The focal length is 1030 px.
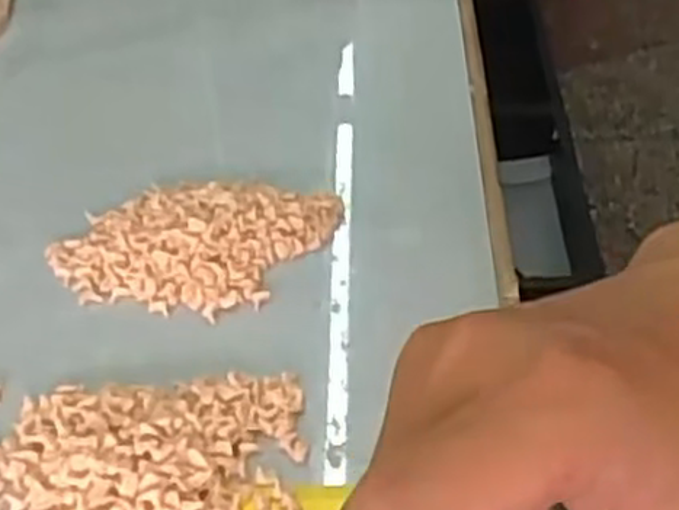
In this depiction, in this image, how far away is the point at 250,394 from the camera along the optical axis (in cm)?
36.5

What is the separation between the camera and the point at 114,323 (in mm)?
403

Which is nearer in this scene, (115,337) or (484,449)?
(484,449)

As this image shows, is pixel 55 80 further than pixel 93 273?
Yes

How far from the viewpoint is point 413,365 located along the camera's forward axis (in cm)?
24.4

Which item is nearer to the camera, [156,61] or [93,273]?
[93,273]

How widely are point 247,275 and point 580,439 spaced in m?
0.226

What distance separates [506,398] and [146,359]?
0.206m

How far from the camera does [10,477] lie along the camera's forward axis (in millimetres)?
350

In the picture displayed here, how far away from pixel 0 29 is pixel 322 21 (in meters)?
0.167

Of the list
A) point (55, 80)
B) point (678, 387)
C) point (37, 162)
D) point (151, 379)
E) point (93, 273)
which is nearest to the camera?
point (678, 387)

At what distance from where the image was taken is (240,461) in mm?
349

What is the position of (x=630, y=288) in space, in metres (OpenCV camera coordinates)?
(0.075, 0.009, 0.260)

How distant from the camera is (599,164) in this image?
1.597 metres

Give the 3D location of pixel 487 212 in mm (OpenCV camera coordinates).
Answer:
(66, -19, 452)

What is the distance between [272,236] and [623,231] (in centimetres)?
115.6

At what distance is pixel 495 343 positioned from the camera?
222mm

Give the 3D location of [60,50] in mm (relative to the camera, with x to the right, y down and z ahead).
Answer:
(-143, -106, 554)

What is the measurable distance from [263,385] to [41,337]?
9.0 cm

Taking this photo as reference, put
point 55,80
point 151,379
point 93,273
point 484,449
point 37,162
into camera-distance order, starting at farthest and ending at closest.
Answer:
point 55,80
point 37,162
point 93,273
point 151,379
point 484,449

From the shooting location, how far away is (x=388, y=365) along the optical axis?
0.379 m

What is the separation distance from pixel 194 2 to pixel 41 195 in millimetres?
160

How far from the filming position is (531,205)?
1510 millimetres
